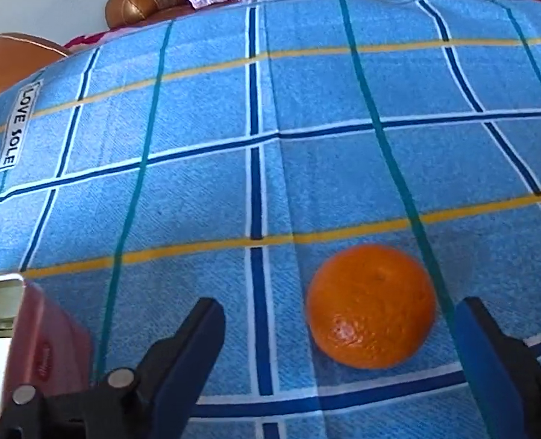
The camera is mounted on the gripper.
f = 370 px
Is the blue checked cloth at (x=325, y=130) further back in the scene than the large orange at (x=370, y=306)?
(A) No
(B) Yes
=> B
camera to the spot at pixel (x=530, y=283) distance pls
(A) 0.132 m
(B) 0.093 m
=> A
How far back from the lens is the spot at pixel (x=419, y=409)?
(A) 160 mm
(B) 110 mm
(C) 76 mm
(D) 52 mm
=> B
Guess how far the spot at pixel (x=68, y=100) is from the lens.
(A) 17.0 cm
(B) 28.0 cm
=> B
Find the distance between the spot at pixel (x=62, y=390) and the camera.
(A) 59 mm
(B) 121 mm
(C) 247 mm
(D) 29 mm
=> B
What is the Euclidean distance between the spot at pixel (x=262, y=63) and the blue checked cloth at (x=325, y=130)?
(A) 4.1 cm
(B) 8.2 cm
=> B
